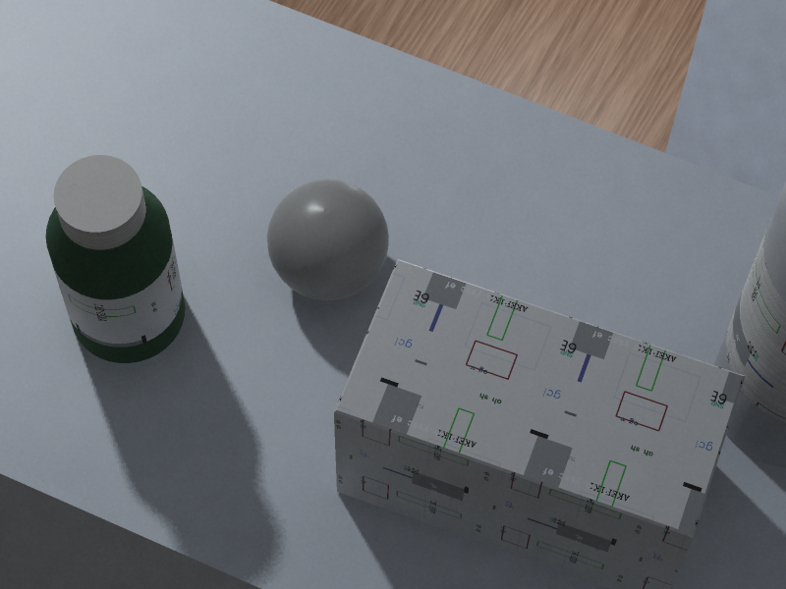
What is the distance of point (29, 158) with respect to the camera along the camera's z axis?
30.96 inches

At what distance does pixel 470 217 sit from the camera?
0.777m

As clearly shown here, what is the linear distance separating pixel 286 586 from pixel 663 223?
0.680 feet

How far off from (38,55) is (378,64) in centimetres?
13.9

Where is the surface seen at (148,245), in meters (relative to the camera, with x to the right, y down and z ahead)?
(-0.085, -0.017, 0.689)

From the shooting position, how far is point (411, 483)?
690mm

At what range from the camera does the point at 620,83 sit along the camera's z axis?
1478 millimetres

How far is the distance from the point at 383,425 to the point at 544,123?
19.2 cm

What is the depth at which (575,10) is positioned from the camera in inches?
59.31

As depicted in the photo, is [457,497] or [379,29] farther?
[379,29]

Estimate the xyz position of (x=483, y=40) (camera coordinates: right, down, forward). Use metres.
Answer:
(0.069, -0.192, 1.494)

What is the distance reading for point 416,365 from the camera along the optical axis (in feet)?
2.179

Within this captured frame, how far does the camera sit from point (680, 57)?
1489 mm

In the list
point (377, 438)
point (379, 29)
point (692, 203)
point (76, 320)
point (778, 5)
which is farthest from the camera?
point (379, 29)

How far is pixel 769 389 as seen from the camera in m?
0.684

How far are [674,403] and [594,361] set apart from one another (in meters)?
0.030

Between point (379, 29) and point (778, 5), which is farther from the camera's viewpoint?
point (379, 29)
